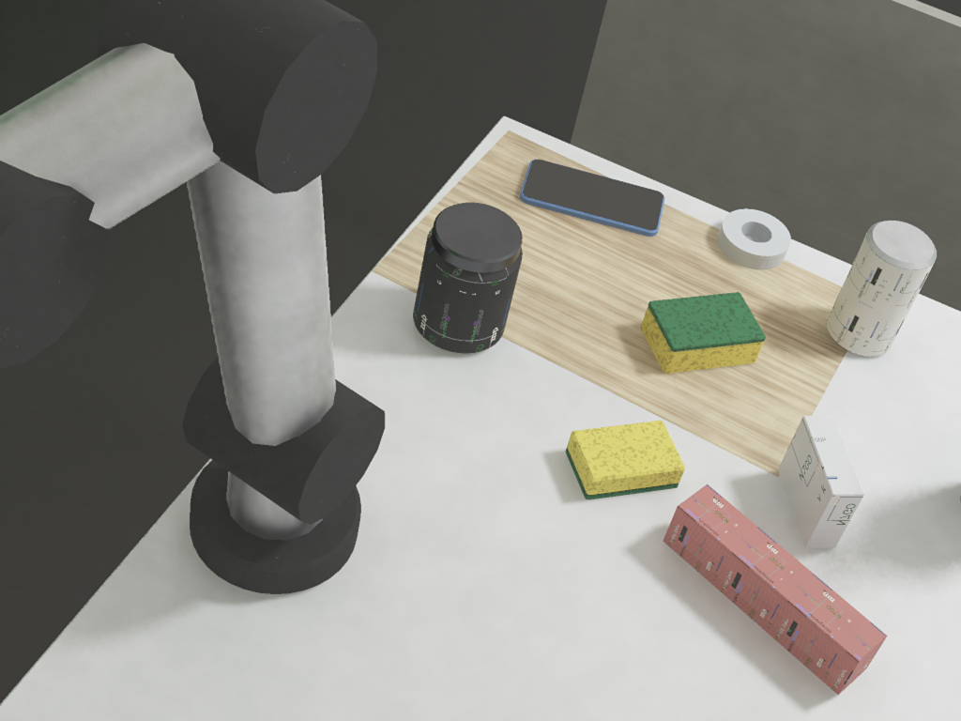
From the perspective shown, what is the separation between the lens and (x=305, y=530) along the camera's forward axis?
45.53 inches

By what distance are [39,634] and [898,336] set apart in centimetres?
104.4

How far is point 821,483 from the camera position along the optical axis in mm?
1247

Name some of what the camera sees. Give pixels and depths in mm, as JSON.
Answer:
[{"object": "jar", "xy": [467, 277], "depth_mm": 1298}, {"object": "sponge", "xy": [702, 332], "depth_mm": 1389}]

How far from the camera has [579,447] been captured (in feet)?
4.196

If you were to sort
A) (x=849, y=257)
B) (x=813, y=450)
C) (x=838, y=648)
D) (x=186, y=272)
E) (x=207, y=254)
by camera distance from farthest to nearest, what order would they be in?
(x=186, y=272), (x=849, y=257), (x=813, y=450), (x=838, y=648), (x=207, y=254)

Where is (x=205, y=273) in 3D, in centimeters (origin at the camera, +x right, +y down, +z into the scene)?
(-16.9, -5.3, 93.6)

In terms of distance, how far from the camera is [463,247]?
51.00 inches

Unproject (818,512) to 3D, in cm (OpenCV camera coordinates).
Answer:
(27.9, 12.5, 125.1)

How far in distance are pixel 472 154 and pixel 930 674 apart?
0.694 metres

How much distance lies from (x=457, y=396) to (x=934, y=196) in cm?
81.7

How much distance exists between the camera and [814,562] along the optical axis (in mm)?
1269

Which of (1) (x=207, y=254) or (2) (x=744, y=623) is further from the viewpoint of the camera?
(2) (x=744, y=623)

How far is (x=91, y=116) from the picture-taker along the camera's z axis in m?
0.756

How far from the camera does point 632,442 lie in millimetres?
1292

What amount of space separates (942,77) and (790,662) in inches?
33.62

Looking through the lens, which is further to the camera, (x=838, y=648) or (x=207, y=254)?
(x=838, y=648)

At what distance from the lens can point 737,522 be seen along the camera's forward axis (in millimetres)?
1222
